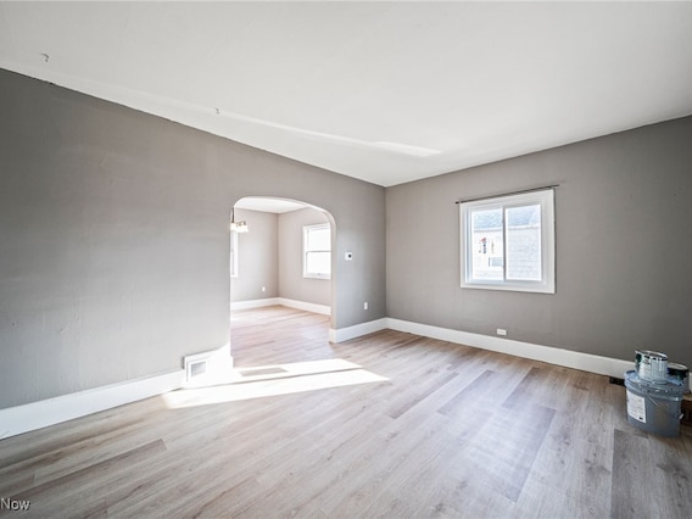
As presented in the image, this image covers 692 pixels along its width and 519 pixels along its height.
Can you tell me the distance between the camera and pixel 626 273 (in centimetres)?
293

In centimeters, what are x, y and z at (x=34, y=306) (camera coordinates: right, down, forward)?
(-243, 37, 223)

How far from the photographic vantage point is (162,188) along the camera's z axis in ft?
9.23

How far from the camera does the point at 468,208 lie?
415 centimetres

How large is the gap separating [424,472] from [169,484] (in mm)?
1517

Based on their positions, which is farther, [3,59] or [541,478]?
[3,59]

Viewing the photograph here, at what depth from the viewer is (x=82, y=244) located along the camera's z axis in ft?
7.94

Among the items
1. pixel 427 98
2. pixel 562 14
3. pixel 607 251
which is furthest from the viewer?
pixel 607 251

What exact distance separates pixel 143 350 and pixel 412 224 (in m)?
4.07

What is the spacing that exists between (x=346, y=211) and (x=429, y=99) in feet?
7.82

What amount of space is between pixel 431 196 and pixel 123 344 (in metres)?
4.40

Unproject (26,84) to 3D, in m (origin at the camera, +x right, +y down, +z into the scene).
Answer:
(-2.48, -1.36, 2.22)

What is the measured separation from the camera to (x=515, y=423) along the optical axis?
2179mm

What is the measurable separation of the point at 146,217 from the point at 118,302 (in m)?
0.83

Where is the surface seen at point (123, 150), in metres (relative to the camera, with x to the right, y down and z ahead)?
(-2.04, -1.01, 2.60)

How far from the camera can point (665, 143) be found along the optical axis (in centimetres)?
274

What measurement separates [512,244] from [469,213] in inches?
29.9

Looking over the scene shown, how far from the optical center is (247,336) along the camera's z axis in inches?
186

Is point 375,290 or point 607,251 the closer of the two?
point 607,251

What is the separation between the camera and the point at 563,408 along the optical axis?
7.79 ft

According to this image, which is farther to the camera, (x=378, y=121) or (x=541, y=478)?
(x=378, y=121)

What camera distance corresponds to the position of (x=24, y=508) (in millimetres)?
1504

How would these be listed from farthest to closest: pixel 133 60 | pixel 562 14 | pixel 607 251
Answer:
pixel 607 251 → pixel 133 60 → pixel 562 14
